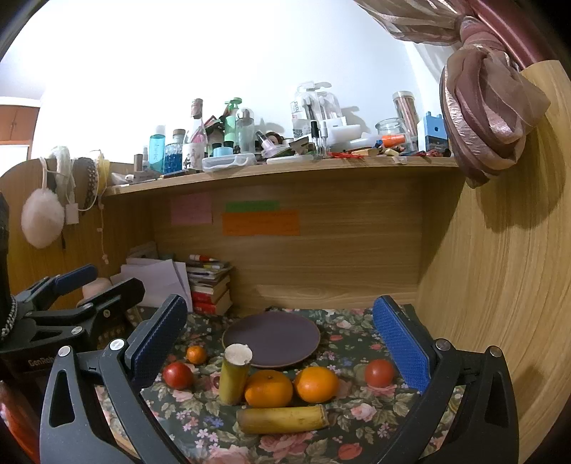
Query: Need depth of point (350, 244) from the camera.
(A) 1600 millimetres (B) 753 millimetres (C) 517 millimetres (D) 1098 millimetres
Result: (C) 517 millimetres
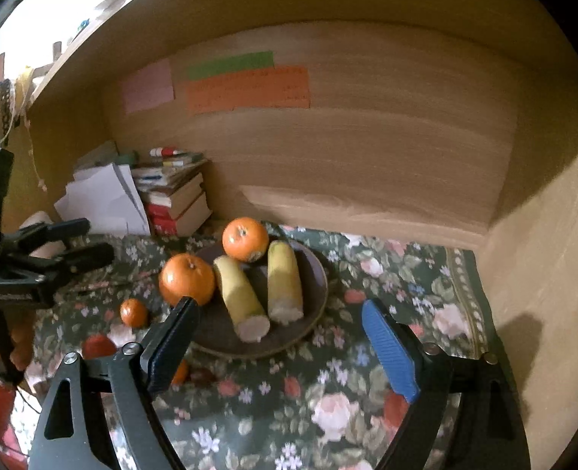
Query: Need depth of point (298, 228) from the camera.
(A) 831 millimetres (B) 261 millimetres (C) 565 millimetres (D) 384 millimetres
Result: (D) 384 millimetres
